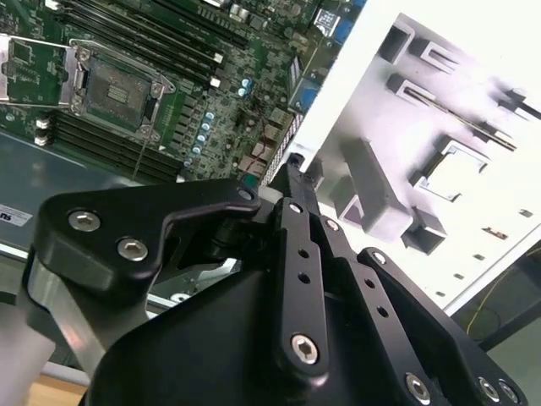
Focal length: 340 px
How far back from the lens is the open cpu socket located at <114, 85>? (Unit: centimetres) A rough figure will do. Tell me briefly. Estimated at 32 cm.
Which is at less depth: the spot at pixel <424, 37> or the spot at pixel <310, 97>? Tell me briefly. The spot at pixel <310, 97> is closer.
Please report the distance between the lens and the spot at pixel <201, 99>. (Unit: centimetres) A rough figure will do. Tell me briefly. The camera is 33 cm from the spot at pixel <201, 99>.
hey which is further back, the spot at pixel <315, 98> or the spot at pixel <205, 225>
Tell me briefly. The spot at pixel <315, 98> is further away.
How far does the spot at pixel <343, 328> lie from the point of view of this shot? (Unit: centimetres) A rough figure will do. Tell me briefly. It's roughly 8 cm from the lens.
